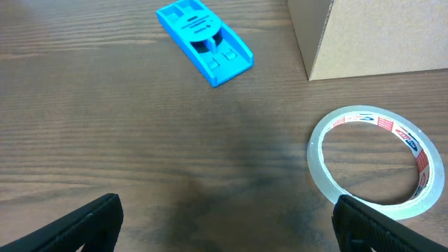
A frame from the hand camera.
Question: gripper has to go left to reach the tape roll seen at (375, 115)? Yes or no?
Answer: No.

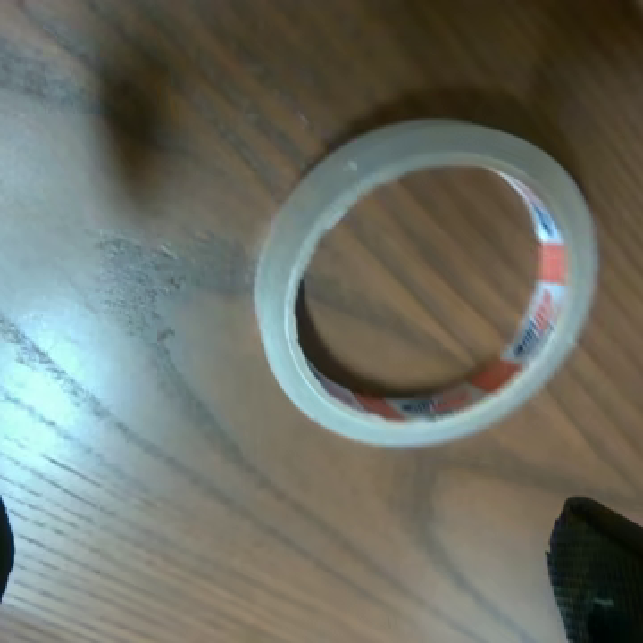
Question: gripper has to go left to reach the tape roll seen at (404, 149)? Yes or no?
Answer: No.

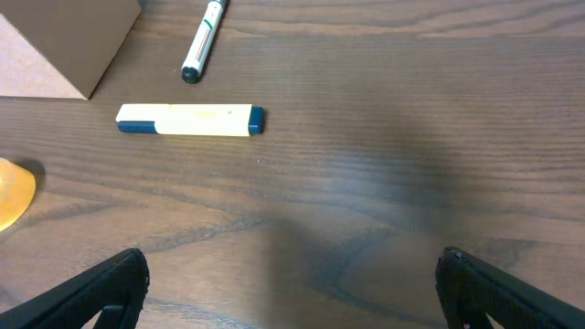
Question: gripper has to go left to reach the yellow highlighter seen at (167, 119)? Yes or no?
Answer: Yes.

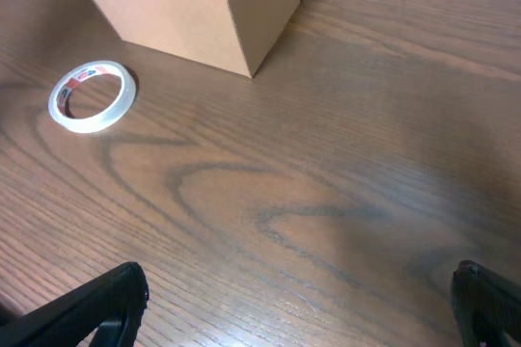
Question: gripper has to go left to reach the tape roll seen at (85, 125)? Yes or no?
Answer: Yes.

